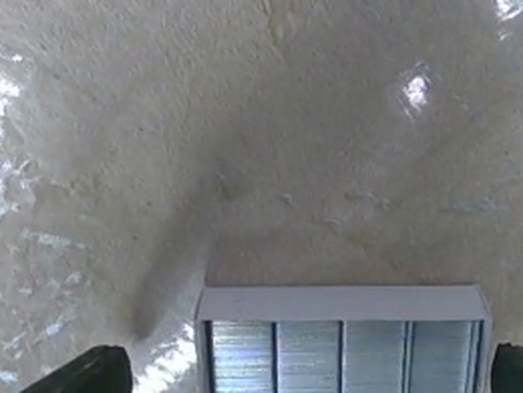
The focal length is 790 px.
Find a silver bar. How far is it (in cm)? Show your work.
Location: (308, 363)
Edges: (278, 371), (338, 371)
Span in pixels = 338 − 278 = 60 px
Real span ≈ 1.2 cm
Distance from the camera = focal length × real span / span in pixels = 790 × 1.2 / 60 = 15.8 cm
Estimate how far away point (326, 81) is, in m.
0.137
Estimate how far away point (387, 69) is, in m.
0.136
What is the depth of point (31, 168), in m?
0.142
